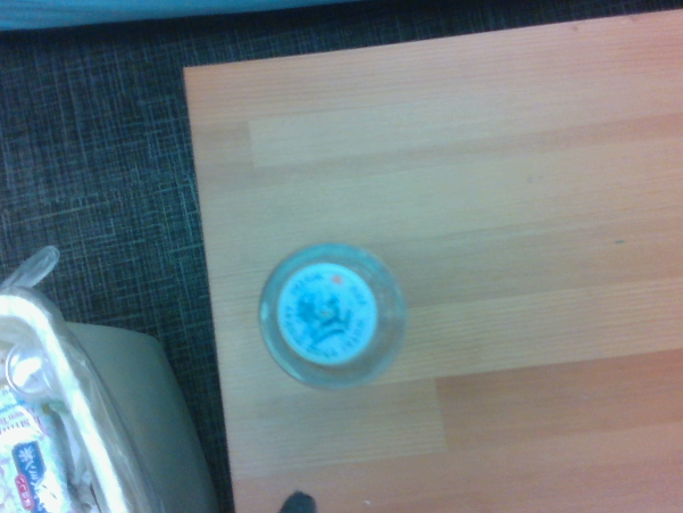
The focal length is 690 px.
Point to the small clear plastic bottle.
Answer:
(332,315)

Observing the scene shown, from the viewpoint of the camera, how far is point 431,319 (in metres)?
0.429

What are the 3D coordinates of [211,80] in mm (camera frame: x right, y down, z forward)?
(-81, -111, 434)

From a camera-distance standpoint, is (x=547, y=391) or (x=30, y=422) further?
(x=30, y=422)

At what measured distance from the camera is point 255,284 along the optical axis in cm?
42.9

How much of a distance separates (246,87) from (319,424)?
0.707ft

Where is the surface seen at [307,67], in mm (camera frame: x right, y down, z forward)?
(-22, -121, 440)

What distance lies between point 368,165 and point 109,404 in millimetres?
281

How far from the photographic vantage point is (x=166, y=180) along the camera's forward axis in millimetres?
905

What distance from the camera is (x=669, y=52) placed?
0.446 metres

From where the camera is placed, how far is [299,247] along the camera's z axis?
0.432 metres

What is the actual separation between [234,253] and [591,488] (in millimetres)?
259

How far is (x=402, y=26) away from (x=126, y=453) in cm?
65.7

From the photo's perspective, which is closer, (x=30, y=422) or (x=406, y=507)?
(x=406, y=507)

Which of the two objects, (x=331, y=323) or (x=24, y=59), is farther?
(x=24, y=59)

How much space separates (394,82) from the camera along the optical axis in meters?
0.443

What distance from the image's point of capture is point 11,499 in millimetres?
559

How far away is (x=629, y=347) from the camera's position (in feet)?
1.402
